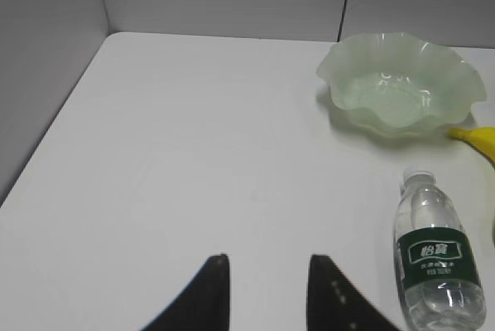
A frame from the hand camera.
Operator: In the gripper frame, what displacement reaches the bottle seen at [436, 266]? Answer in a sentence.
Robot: It's 14.9 cm right, 12.7 cm down and 20.1 cm forward.
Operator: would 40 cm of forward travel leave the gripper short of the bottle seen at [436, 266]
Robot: no
